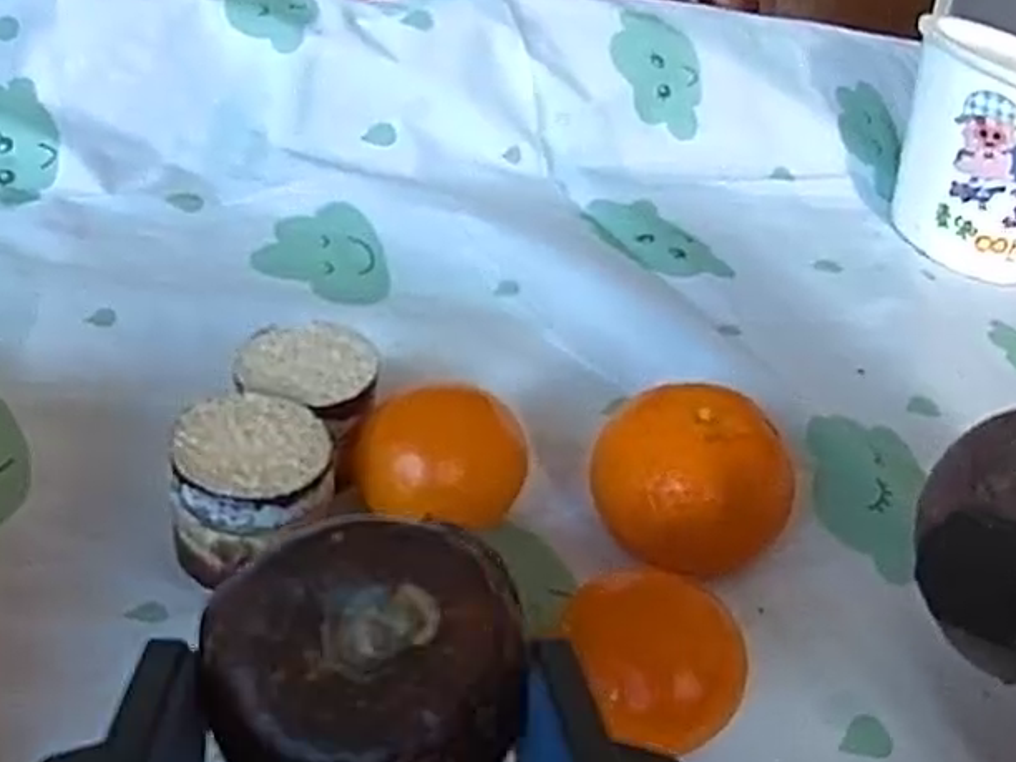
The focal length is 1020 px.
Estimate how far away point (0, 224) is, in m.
0.326
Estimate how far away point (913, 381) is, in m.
0.300
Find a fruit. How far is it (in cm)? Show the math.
Location: (686, 464)
Edges: (632, 398), (752, 559)
Size in the image = sqrt((752 - 632)^2 + (559 - 398)^2) = 201 px
Real size ≈ 4.5 cm
Distance = focal length * real size / size in the image = 1020 * 4.5 / 201 = 22.8 cm
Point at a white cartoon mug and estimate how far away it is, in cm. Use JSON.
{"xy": [1010, 141], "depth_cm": 34.1}
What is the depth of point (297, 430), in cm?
20.9
